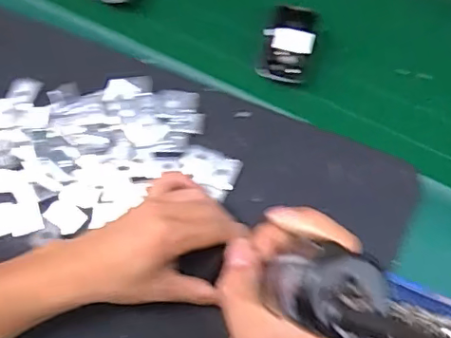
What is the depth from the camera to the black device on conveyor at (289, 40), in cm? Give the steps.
Edges: (290, 6), (290, 85)
Physical size parallel to the image plane ≈ 7.5 cm
Size in pixels = 85 - 6 = 79 px
Focal length ≈ 530 px
Distance = focal length * physical size / size in pixels = 530 * 7.5 / 79 = 50.3 cm
